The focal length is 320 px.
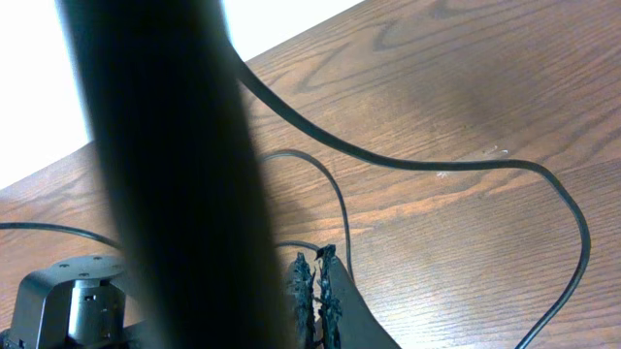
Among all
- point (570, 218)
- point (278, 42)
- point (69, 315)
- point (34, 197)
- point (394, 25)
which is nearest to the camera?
point (69, 315)

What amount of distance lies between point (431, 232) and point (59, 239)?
0.73m

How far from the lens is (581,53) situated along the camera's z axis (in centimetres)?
36.5

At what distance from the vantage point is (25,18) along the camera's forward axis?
0.42m

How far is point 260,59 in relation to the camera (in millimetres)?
559

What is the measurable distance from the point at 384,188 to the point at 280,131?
190 millimetres

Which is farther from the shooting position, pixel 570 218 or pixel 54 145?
pixel 54 145

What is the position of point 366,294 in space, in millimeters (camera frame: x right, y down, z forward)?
(73, 152, 392)

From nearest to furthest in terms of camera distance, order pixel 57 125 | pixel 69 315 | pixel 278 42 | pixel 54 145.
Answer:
pixel 69 315 < pixel 278 42 < pixel 57 125 < pixel 54 145

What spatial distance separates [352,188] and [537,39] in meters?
0.30

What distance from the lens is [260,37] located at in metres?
0.53

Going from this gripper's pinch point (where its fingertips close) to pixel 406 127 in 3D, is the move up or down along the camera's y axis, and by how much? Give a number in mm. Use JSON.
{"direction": "up", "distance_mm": 96}

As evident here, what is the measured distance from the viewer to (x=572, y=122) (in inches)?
13.81

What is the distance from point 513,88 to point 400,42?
0.544 ft

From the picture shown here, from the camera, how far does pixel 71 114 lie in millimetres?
603

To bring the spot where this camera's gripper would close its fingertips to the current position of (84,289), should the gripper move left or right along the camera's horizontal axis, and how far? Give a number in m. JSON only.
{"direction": "left", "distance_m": 0.172}

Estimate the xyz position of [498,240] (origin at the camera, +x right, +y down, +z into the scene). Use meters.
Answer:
(0.214, 0.076, 0.351)

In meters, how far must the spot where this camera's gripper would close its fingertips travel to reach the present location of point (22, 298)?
0.26

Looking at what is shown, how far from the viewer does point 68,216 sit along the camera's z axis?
66.4 cm

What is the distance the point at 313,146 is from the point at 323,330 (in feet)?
1.37

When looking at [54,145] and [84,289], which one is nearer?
[84,289]

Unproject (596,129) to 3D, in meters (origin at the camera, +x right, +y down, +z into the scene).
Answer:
(0.316, -0.048, 0.341)

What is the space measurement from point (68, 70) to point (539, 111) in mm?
682

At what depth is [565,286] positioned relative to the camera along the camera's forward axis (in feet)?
1.04

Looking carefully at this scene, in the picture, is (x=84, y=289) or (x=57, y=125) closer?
(x=84, y=289)

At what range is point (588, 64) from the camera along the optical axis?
36.0 centimetres

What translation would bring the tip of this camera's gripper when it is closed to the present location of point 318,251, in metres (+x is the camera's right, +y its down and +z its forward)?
(0.016, 0.073, 0.337)
